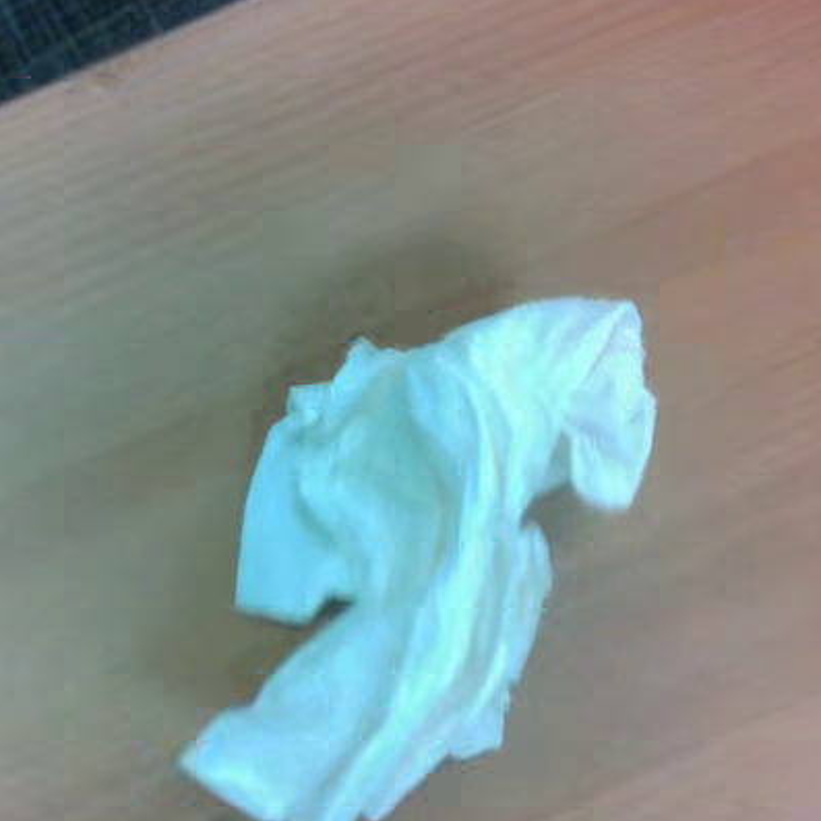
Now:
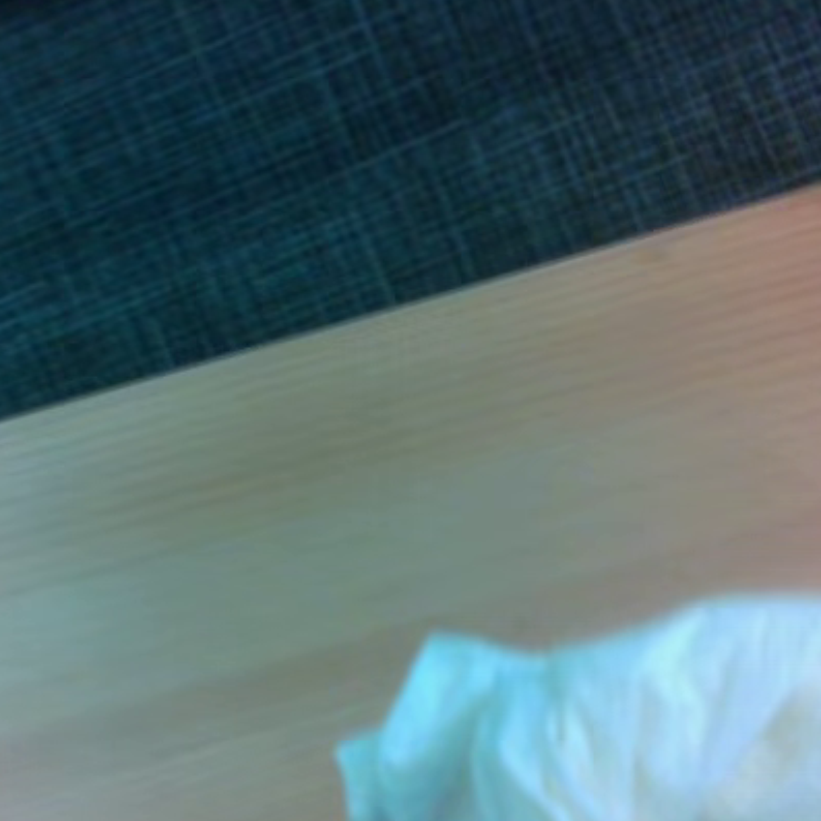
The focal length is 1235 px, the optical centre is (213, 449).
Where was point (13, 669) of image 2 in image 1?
out of view
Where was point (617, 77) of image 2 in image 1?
out of view
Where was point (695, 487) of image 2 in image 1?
[4, 434]
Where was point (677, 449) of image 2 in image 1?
out of view
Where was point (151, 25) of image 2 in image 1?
out of view
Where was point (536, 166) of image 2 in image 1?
hidden
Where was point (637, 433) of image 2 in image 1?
out of view
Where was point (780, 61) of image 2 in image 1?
out of view
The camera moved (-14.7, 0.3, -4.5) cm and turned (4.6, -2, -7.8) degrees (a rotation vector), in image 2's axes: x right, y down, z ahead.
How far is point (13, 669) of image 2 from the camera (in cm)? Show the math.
Match in image 1: out of view, so can't triangulate
Estimated depth ≈ 27.3 cm
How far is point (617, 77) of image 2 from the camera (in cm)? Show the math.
Match in image 1: out of view, so can't triangulate
Estimated depth ≈ 75.7 cm
